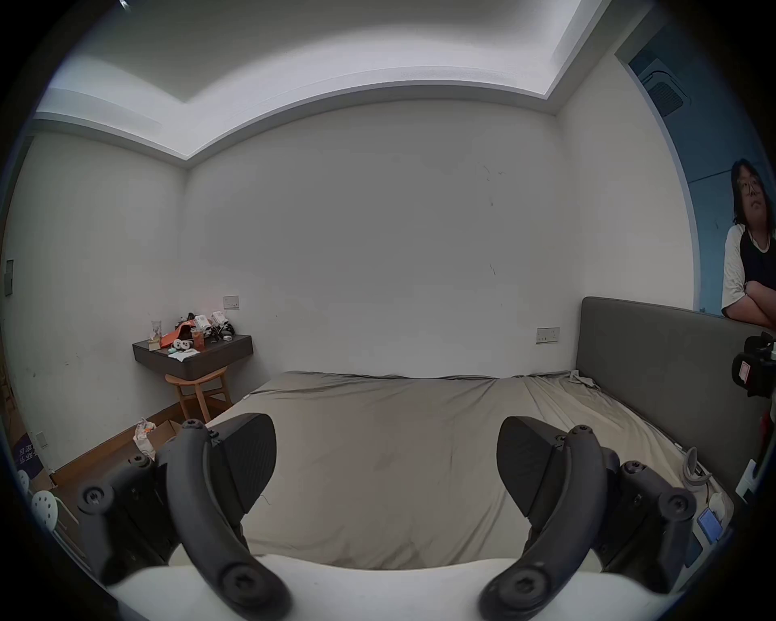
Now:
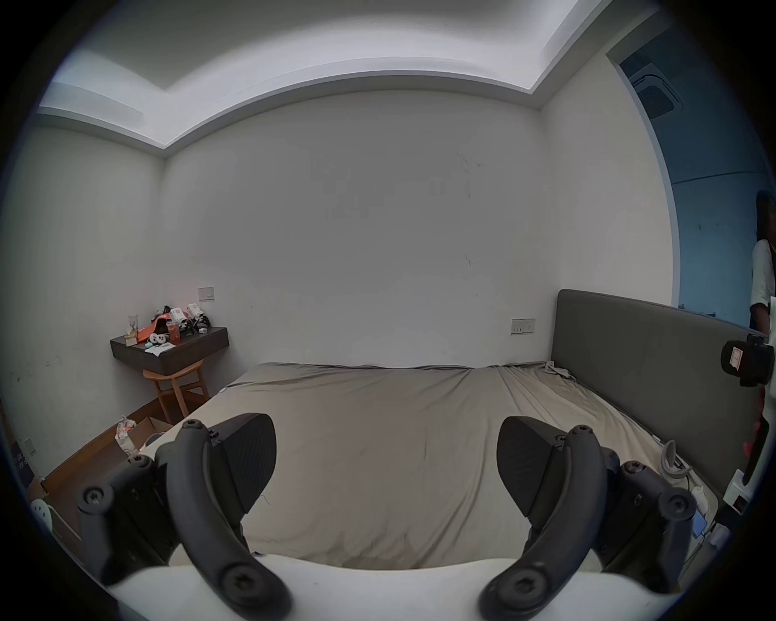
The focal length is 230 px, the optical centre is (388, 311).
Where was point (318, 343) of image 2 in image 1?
[342, 352]
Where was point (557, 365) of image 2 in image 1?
[581, 374]
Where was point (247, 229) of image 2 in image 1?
[272, 239]
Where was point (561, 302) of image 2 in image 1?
[585, 310]
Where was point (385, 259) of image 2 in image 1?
[410, 269]
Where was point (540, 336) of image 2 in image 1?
[565, 345]
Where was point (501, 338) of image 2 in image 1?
[526, 347]
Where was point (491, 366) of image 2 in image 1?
[516, 375]
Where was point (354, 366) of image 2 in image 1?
[378, 375]
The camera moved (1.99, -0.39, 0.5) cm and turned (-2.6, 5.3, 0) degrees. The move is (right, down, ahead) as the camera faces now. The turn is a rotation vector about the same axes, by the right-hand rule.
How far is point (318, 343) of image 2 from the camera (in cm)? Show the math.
Match in image 1: (342, 352)
Lens distortion: small
With the camera's turn undone = (342, 352) rotated by (2.6, -5.3, 0) degrees = (320, 342)
Disparity in x = 320 - 318 = 2 px, too small to triangulate
Depth by eye ≈ 136.6 cm
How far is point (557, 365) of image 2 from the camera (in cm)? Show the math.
Match in image 1: (581, 374)
Lens distortion: too large to triangulate
Depth by eye ≈ 120.4 cm
